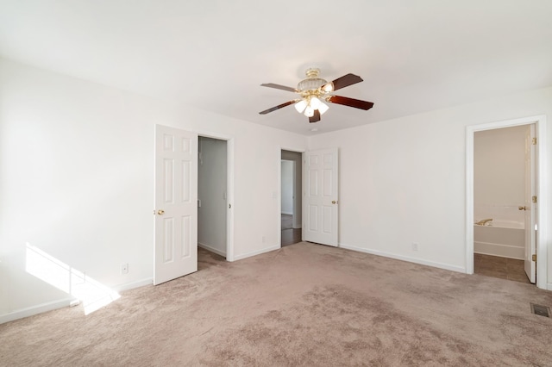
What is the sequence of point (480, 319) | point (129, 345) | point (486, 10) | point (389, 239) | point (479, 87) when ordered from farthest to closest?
1. point (389, 239)
2. point (479, 87)
3. point (480, 319)
4. point (129, 345)
5. point (486, 10)

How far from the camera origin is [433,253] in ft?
12.5

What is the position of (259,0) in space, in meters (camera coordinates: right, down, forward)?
(-0.11, -1.18, 1.52)

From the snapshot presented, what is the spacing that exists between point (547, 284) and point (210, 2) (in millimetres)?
4740

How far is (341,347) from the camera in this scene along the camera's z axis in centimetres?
190

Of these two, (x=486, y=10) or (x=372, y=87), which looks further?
(x=372, y=87)

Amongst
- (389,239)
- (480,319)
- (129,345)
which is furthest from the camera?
(389,239)

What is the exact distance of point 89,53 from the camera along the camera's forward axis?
2146 mm

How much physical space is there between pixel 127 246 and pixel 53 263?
683 mm

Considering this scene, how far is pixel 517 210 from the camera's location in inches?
191

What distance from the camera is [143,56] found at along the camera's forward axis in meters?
2.18

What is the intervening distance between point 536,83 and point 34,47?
525 cm

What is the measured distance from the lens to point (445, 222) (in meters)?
3.71

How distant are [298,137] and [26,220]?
4.48 m

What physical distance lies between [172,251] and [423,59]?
3691 millimetres

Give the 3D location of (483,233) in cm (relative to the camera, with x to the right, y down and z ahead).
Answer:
(404, 97, 457)

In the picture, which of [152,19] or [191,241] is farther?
[191,241]

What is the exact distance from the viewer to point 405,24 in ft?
5.66

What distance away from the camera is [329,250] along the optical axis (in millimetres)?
4754

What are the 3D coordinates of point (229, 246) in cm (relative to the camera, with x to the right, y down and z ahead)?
(-80, 110, 409)

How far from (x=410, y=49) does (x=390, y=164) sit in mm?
2602

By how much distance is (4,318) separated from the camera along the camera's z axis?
87.8 inches

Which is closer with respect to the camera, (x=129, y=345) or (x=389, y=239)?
(x=129, y=345)
